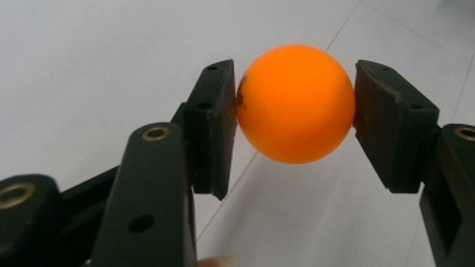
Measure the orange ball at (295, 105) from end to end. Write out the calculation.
Real span ≈ 4.4 cm
Endpoints: (295, 45), (295, 163)
Span in the image = 163 - 45 = 118 px
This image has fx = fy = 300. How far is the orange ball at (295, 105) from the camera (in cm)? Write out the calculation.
Depth = focal length · real span / span in the image = 300 · 4.4 / 118 = 11.2 cm
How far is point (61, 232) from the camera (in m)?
0.063
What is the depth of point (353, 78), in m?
0.193
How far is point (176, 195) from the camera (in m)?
0.058
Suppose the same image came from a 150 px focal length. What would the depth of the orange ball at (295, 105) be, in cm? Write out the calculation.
Depth = focal length · real span / span in the image = 150 · 4.4 / 118 = 5.6 cm
